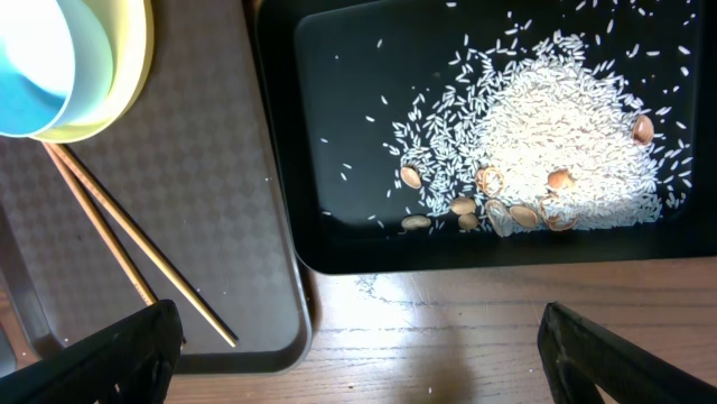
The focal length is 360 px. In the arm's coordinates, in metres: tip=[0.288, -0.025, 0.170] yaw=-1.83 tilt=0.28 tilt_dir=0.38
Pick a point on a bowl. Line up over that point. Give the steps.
Bowl: pixel (138, 37)
Going straight down, the gripper lands at: (397, 198)
Gap right in the image ~ -0.195 m
Gap up in the image ~ 0.117 m
Image right, in the arm's axes = (cos(yaw), sin(yaw)) = (cos(-1.83), sin(-1.83)) = (-0.256, -0.967)
Image up, in the arm's axes = (-sin(yaw), cos(yaw)) = (0.967, -0.256)
Move = gap right * image right + gap up * image up = -0.195 * (-0.256, -0.967) + 0.117 * (0.967, -0.256) = (0.163, 0.159) m
Target = tip + move = (0.288, -0.025) + (0.163, 0.159) = (0.451, 0.134) m
Distance to move = sqrt(0.163**2 + 0.159**2) = 0.228 m
Lined up before the move (within 0.02 m)? 0.228 >= 0.02, so no
